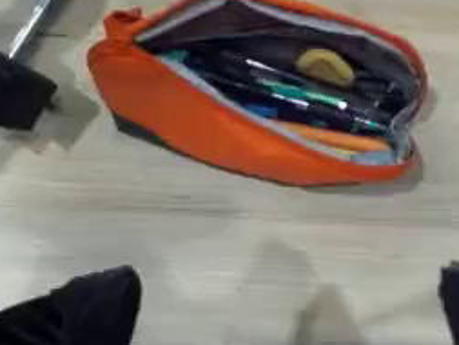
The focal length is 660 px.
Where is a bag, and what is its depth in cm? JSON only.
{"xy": [224, 28], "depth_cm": 43.6}
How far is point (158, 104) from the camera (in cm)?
43.9
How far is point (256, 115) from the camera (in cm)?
45.0
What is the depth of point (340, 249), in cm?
46.8
